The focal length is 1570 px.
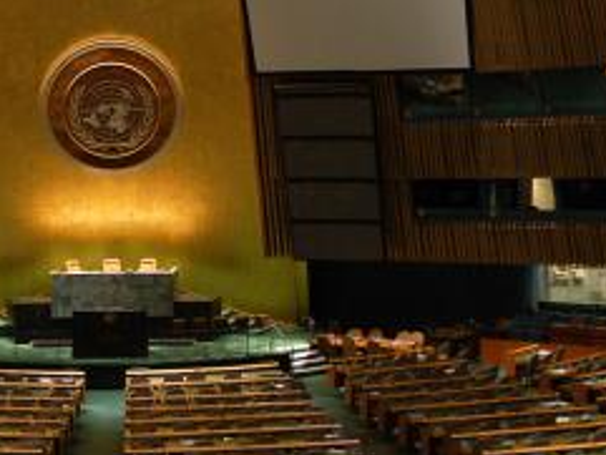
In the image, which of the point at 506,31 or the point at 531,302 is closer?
the point at 506,31

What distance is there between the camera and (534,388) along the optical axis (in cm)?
2370

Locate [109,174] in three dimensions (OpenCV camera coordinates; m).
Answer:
(-4.03, -1.10, 32.36)

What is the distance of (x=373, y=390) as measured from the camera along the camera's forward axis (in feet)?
74.6

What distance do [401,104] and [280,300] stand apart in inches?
266

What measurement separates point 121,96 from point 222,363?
23.6 feet

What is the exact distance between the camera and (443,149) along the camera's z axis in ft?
91.0

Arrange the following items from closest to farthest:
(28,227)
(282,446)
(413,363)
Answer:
1. (282,446)
2. (413,363)
3. (28,227)

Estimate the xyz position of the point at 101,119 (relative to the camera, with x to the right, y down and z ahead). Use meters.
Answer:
(-4.13, -2.22, 31.91)

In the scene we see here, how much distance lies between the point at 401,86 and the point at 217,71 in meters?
5.50

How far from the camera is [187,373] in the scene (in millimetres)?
25307

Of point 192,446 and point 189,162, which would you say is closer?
point 192,446

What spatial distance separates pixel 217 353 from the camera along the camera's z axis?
2798 centimetres

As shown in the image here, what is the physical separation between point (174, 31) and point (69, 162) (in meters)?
3.45

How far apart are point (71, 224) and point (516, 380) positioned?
458 inches

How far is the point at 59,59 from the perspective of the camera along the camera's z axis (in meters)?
31.5

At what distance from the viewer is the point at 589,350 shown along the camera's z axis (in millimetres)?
30058

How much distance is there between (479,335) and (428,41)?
7.64 meters

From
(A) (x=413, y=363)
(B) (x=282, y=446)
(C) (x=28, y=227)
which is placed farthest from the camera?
(C) (x=28, y=227)

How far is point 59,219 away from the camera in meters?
32.3

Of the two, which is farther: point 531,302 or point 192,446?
point 531,302

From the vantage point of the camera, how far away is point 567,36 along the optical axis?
25.0 m

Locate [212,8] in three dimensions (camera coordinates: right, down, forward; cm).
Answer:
(-186, -441, 3181)
